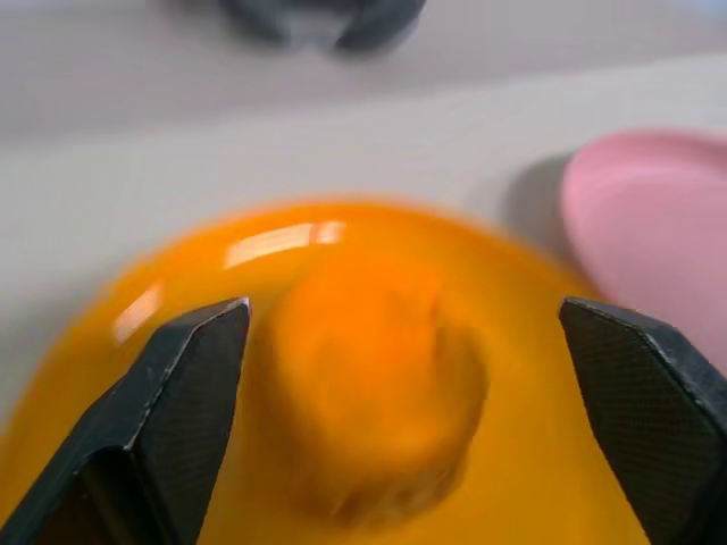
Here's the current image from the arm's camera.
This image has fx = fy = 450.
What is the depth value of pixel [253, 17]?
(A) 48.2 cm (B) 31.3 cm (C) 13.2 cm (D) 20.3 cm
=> B
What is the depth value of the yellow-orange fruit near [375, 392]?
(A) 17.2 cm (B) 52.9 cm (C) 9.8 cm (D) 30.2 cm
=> C
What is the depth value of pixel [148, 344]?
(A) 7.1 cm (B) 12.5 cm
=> A
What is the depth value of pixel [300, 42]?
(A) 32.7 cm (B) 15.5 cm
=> A
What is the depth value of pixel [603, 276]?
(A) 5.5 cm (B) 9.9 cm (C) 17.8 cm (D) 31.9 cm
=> C
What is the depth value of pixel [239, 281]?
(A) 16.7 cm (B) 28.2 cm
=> A
